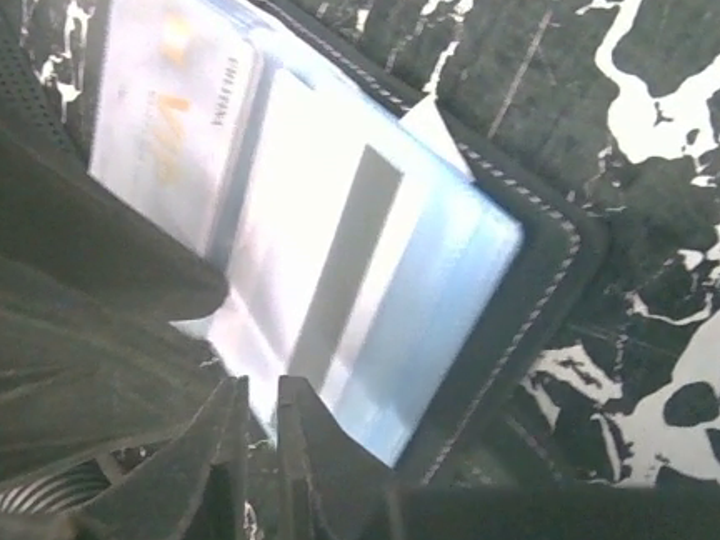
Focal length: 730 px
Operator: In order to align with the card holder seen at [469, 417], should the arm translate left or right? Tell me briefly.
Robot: For alignment with the card holder seen at [469, 417], the direction of travel is right.
